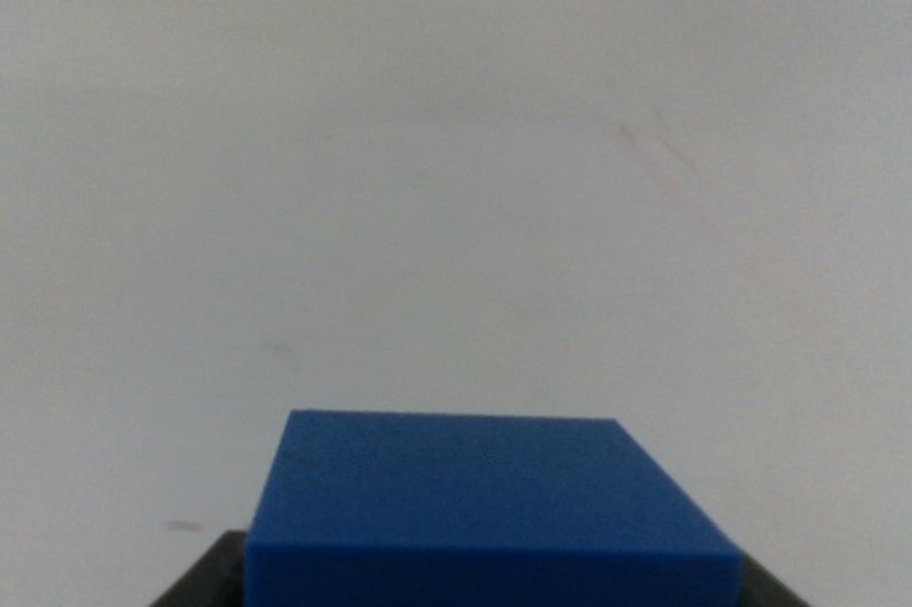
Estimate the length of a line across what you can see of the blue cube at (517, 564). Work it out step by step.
Real size ≈ 5.5 cm
Endpoints: (248, 564), (740, 564)
Apparent size = 740 - 248 = 492 px
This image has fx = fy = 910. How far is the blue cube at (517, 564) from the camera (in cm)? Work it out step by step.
Depth = focal length · real size / apparent size = 910 · 5.5 / 492 = 10.2 cm
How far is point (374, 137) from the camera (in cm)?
28.6
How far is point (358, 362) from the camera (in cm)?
28.6
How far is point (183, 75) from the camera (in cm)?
27.5
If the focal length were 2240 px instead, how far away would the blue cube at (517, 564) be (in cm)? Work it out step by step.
Depth = focal length · real size / apparent size = 2240 · 5.5 / 492 = 25.0 cm
